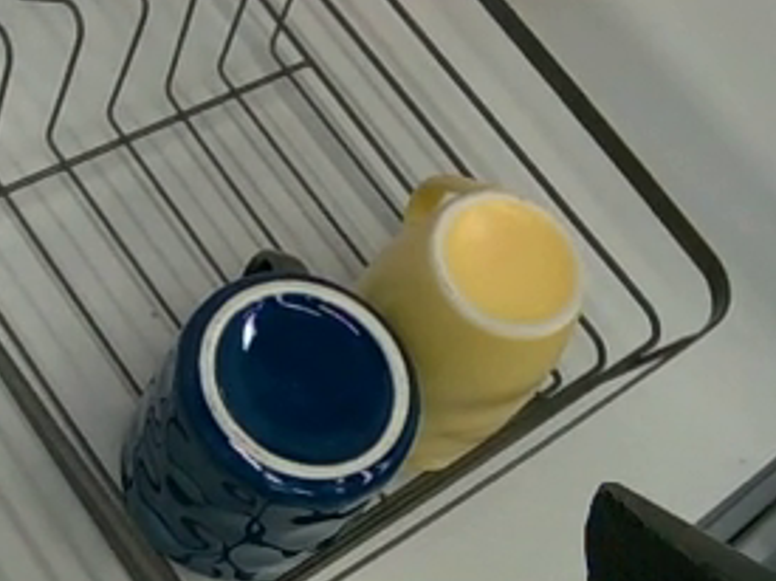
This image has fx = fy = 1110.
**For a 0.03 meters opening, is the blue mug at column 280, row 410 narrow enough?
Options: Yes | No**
No

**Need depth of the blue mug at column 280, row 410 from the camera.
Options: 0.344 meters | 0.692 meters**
0.344 meters

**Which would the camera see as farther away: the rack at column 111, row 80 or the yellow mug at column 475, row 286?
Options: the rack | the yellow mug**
the rack

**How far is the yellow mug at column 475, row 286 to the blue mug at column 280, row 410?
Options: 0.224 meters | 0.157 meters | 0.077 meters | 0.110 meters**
0.077 meters

